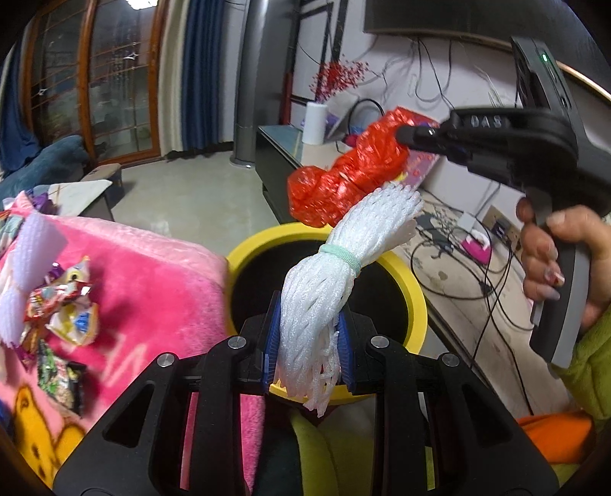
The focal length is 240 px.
Question: what depth is the crumpled red plastic bag at (343, 183) at
(in inches)
Answer: 8.2

Question: what depth is the surface at (184, 246) at
(in inches)
Answer: 9.3

Question: what depth is the yellow bin at (405, 284) at
(in inches)
Answer: 12.1

Question: what depth is the pink blanket at (160, 275) at
(in inches)
Answer: 7.9

Question: what depth is the surface at (397, 226) at
(in inches)
Answer: 4.5

